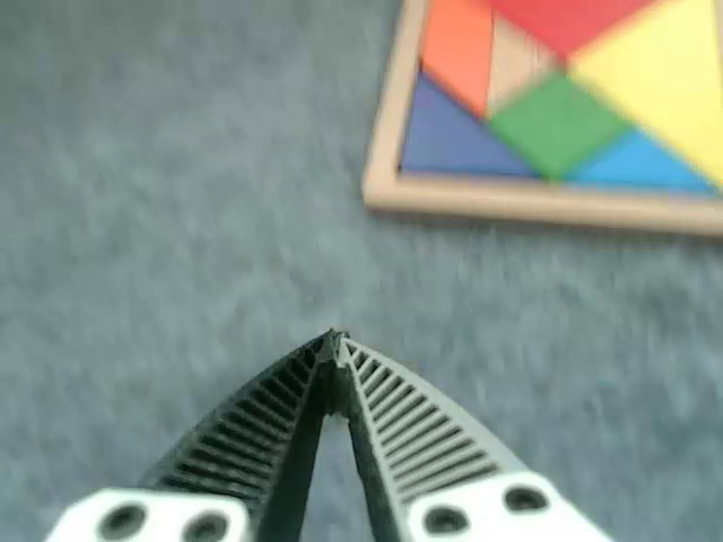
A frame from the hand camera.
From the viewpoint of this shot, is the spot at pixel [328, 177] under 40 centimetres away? yep
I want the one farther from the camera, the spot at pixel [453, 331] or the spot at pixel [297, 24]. the spot at pixel [297, 24]
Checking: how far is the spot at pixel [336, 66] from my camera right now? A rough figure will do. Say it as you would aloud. twenty-two centimetres
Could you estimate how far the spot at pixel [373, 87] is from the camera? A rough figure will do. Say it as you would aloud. twenty-one centimetres
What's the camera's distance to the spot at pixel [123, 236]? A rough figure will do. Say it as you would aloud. twenty centimetres
